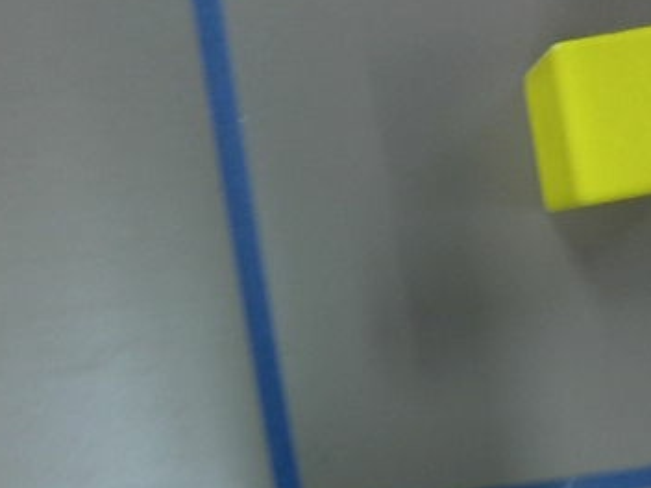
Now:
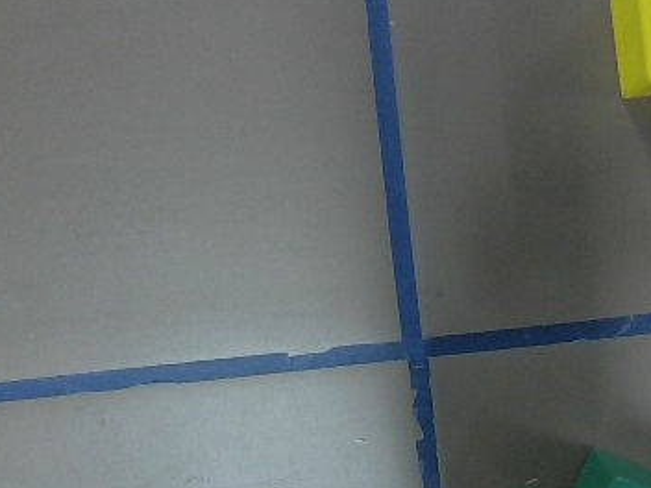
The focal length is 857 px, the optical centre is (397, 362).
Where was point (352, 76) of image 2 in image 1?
[200, 186]
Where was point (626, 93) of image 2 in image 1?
[550, 205]
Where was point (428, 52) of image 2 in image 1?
[298, 154]
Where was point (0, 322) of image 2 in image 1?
out of view
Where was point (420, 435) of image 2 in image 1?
out of view
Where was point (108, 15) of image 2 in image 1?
out of view
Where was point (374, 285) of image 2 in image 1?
[241, 449]
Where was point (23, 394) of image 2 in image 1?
out of view
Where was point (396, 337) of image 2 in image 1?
out of view
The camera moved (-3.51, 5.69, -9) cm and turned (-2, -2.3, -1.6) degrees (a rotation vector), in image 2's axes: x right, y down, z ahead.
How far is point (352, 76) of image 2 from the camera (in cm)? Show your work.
Same point in image 1: (200, 186)
Lens distortion: small
With the camera's turn undone = (200, 186) rotated by (2, 2.3, 1.6) degrees = (240, 151)
Shift in x = 240 - 352 = -112 px
Pixels from centre = 240 - 397 = -157 px
Depth = (focal length * move right - pixels from centre * move ahead) / shift = (857 * (-3.51) - (-157) * (-9)) / (-112) = (-3008.07 - 1413) / (-112) = -4421.07 / (-112) = 39.5 cm
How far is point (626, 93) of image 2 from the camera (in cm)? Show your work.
Same point in image 1: (550, 205)
Lens distortion: small
With the camera's turn undone = (550, 205) rotated by (2, 2.3, 1.6) degrees = (592, 177)
Shift in y = 177 - 93 = 84 px
Pixels from centre = 177 - 362 = -185 px
Depth = (focal length * move down - pixels from centre * move ahead) / shift = (857 * 5.69 - (-185) * (-9)) / 84 = (4876.33 - 1665) / 84 = 3211.33 / 84 = 38.2 cm
